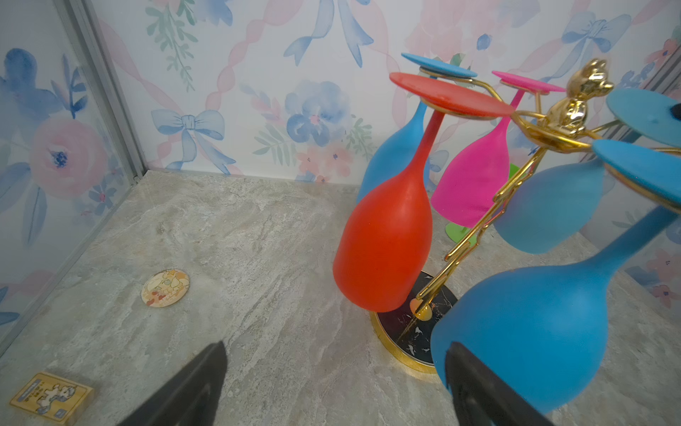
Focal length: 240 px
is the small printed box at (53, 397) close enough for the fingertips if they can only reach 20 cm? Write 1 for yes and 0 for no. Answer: 0
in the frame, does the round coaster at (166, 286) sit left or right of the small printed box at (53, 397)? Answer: Right.
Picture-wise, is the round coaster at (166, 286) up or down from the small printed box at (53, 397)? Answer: Up.
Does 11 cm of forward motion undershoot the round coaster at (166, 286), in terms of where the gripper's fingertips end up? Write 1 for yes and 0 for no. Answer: 1
